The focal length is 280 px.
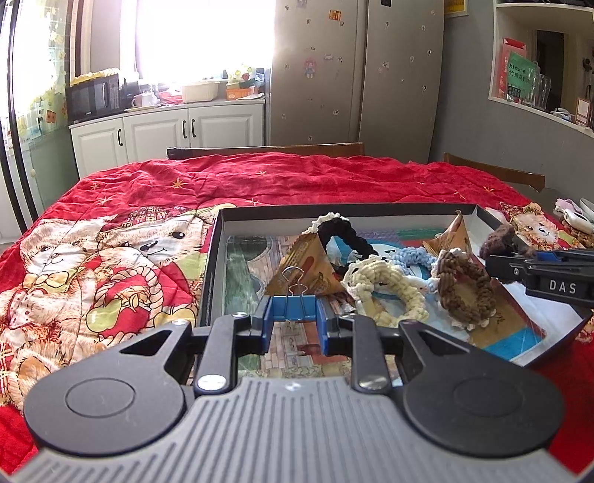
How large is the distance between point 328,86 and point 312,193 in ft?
3.380

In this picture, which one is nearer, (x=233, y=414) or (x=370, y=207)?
(x=233, y=414)

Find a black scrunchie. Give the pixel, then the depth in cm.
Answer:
(343, 229), 23.7 cm

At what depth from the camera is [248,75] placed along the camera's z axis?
5.098ft

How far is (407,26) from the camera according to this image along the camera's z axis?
1022 mm

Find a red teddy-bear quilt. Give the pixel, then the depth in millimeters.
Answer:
[111,268], 229 millimeters

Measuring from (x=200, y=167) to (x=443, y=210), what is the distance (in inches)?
15.41

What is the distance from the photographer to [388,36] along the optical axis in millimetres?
1054

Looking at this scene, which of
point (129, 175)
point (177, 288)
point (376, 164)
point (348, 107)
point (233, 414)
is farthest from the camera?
point (348, 107)

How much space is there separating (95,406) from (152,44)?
2.333 meters

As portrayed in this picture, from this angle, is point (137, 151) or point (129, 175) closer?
point (129, 175)

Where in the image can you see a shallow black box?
(345, 208)

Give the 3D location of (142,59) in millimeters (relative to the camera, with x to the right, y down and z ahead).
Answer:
(-1161, -1352, 1554)

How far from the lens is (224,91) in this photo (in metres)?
1.596

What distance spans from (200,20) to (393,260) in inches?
85.85

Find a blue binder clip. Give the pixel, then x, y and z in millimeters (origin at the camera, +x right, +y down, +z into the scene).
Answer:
[294,308], at (0, 37, 137)

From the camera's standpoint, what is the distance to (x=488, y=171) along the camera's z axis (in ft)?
2.279

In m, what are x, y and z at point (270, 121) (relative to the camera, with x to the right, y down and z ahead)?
(-0.115, -0.547, 1.235)

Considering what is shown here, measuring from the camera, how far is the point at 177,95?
5.046ft

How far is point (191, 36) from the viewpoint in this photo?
154.6 centimetres

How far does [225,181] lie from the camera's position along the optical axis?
40.7cm
